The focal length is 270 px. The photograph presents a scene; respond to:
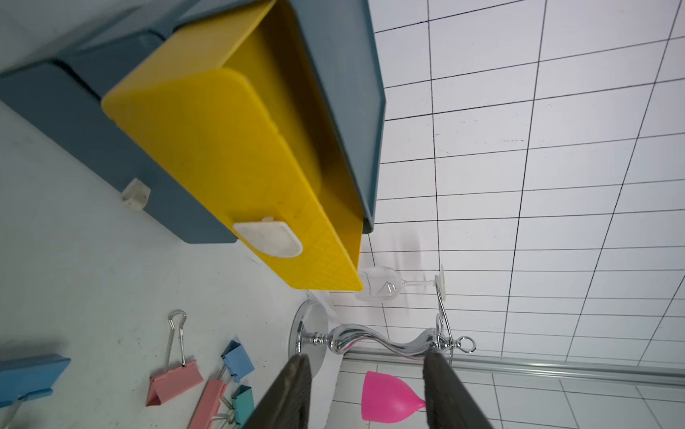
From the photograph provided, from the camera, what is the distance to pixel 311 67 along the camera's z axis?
134 mm

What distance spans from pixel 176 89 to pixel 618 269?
76.6cm

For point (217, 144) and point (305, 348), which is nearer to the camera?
point (217, 144)

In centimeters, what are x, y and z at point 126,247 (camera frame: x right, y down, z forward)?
(-20.3, 2.9, 26.8)

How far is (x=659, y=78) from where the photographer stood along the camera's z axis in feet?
1.160

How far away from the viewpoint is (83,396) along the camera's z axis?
0.234 metres

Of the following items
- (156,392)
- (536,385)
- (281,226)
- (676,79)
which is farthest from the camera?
(536,385)

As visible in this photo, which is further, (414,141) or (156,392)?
(414,141)

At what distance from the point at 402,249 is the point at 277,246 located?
1.700ft

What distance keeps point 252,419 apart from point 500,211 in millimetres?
571

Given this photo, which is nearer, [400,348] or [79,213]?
[79,213]

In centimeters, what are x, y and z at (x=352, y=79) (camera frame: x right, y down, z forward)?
(0.8, -9.2, 19.5)

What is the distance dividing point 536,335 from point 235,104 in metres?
0.855

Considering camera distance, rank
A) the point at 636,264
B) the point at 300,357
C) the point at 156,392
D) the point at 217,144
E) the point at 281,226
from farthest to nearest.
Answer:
the point at 636,264, the point at 156,392, the point at 281,226, the point at 217,144, the point at 300,357

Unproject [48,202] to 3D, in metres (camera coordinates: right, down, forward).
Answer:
(-0.221, -0.009, 0.218)

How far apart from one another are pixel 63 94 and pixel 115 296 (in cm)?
16.5

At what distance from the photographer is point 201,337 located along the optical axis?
345 millimetres

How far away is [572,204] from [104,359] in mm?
690

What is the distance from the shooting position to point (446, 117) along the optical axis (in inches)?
18.07

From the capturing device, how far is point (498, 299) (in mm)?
641

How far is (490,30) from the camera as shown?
1.242 feet

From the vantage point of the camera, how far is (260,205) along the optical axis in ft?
0.457

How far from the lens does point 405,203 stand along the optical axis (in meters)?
0.574
